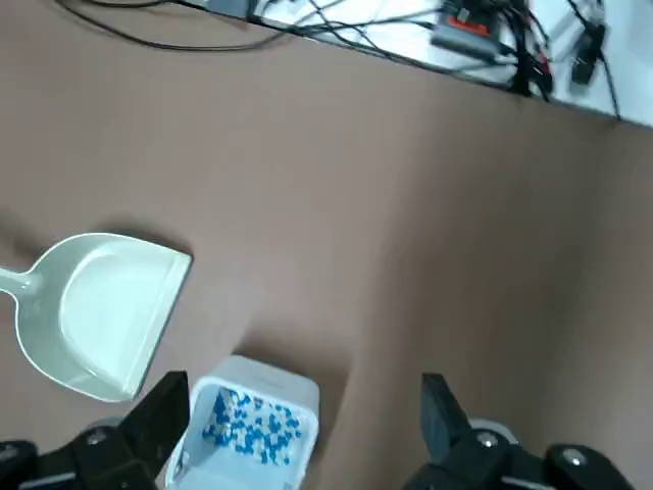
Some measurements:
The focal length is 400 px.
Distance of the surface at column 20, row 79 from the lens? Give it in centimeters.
56.4 cm

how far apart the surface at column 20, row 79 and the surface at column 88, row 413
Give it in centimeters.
49.1 cm

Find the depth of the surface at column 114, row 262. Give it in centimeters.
56.2 cm

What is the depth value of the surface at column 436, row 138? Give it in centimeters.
55.7 cm

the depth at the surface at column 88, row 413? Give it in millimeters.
567 mm

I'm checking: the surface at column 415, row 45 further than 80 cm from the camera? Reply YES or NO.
NO

